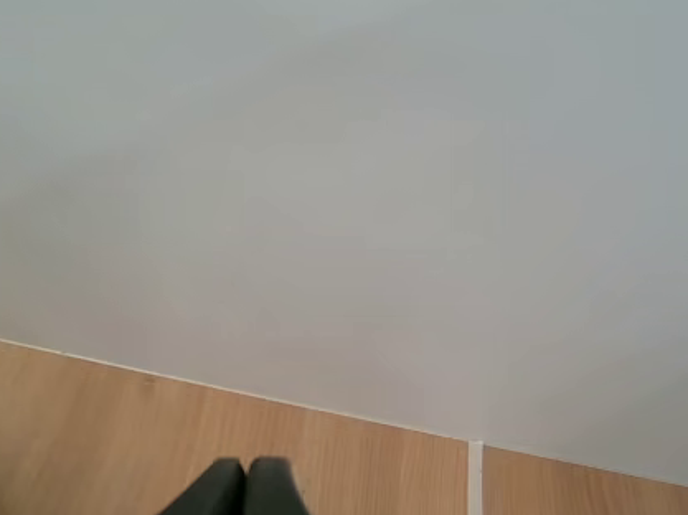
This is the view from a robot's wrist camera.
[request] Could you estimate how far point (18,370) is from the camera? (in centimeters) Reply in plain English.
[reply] Point (18,370) sits 50.2cm from the camera.
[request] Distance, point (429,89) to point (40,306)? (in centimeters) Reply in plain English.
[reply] Point (40,306) lies at a distance from point (429,89) of about 34.0cm.
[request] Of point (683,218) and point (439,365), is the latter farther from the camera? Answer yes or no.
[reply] yes
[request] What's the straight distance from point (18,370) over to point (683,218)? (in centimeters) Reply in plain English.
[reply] The 3D distance between point (18,370) and point (683,218) comes to 48.4cm.
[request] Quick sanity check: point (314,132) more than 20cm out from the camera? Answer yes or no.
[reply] yes
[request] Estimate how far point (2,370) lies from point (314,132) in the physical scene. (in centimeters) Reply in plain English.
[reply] Point (314,132) and point (2,370) sit about 34.2cm from each other.
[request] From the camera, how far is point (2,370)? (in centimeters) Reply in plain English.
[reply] Along the camera's viewing axis, point (2,370) is 49.9cm out.
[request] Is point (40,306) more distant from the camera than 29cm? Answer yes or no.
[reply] yes
